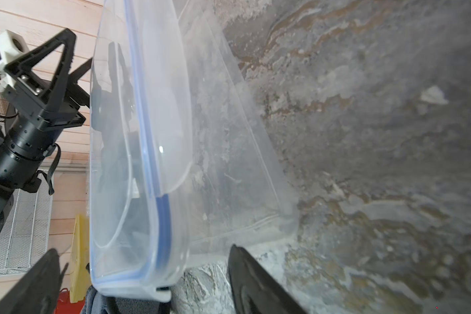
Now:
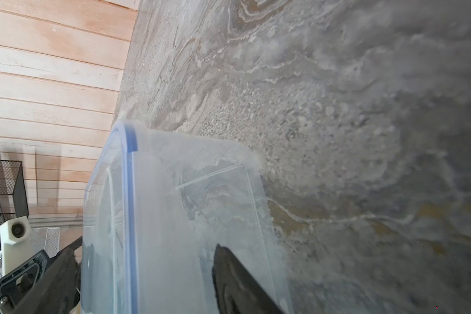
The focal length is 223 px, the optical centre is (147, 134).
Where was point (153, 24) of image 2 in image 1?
out of view
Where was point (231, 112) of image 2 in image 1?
out of view
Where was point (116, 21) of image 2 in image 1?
out of view
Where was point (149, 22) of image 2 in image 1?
out of view
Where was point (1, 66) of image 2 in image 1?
out of view
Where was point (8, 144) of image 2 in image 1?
out of view
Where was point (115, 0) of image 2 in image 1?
out of view
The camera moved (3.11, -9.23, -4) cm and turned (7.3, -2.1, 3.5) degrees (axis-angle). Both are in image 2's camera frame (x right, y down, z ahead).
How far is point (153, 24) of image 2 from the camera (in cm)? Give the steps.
In image 1: out of view, so can't triangulate
Depth: about 35.0 cm
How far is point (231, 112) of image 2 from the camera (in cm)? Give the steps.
In image 1: out of view, so can't triangulate
Depth: about 16.7 cm
